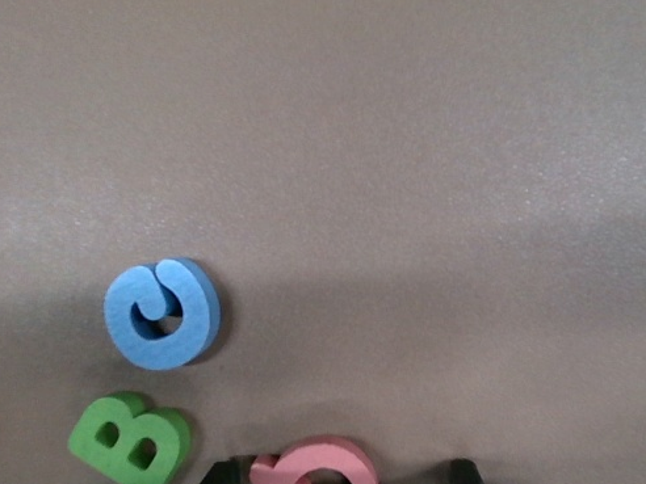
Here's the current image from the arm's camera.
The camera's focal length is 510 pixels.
Determine whether the small green letter is narrower than 0.52 inches. Yes or no?
=> no
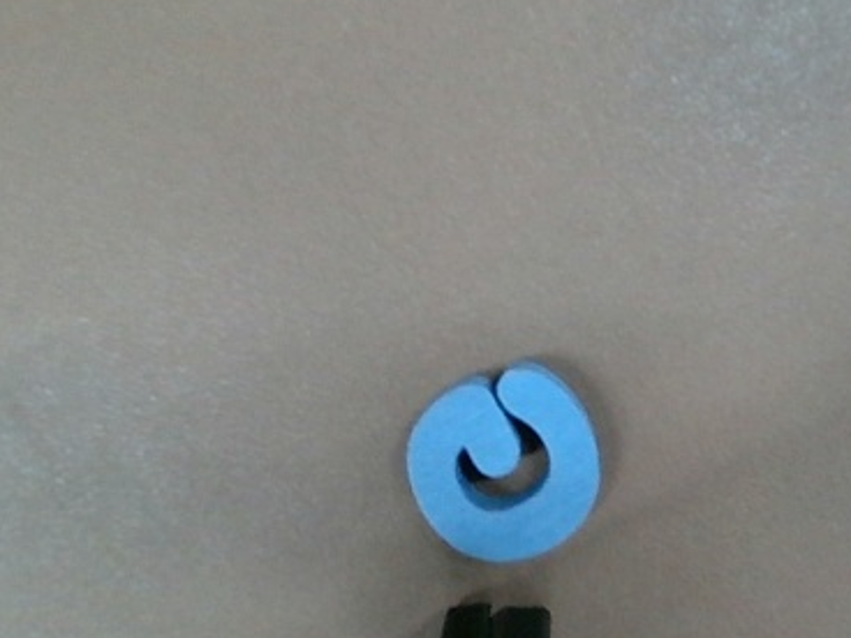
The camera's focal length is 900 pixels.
Determine whether the small blue toy letter is narrower than 0.7 inches. Yes or no?
=> no
